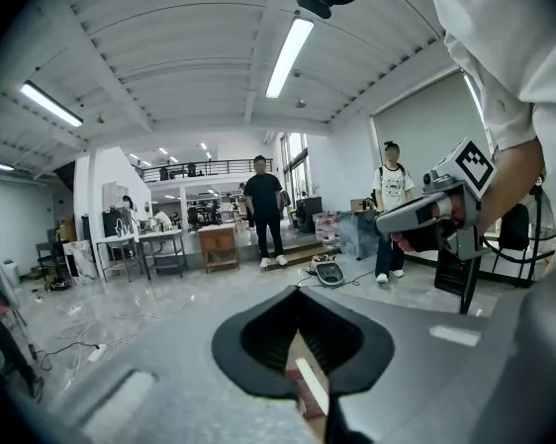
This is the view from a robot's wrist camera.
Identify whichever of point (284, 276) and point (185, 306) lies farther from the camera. point (284, 276)
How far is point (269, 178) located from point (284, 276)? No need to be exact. 1.5 meters
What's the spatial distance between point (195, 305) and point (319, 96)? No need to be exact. 3.6 meters
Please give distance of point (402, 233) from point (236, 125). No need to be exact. 3.2 meters
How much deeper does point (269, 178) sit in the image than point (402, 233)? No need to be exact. 2.1 meters
